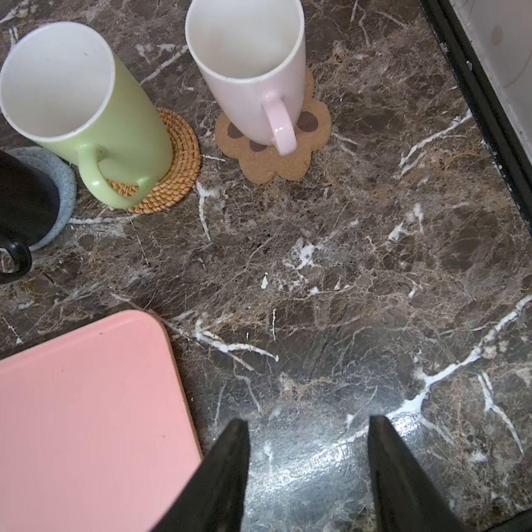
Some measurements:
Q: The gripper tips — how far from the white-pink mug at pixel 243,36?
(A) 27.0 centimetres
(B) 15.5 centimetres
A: A
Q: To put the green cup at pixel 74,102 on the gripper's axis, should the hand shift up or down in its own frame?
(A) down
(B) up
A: B
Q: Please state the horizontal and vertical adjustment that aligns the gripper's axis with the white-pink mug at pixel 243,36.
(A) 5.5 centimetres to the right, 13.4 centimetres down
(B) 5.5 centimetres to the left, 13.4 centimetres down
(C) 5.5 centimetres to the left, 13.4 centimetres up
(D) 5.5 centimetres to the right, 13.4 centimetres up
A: C
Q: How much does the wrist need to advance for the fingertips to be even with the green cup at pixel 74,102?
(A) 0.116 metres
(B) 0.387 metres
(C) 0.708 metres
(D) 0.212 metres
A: D
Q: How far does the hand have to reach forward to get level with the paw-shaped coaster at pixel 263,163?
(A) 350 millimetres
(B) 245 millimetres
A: B
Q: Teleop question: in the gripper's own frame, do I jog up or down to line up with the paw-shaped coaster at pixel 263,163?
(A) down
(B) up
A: B
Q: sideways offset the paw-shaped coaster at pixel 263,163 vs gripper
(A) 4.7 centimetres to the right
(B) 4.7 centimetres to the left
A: B
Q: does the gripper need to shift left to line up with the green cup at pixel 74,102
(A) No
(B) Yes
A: B
